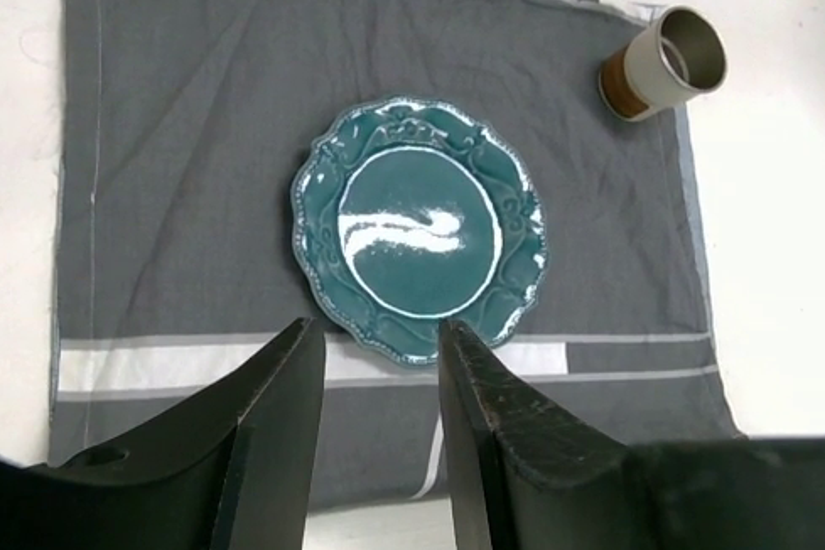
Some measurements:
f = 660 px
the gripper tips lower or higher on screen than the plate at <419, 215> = lower
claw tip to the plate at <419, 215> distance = 35.6 cm
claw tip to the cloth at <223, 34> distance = 38.6 cm
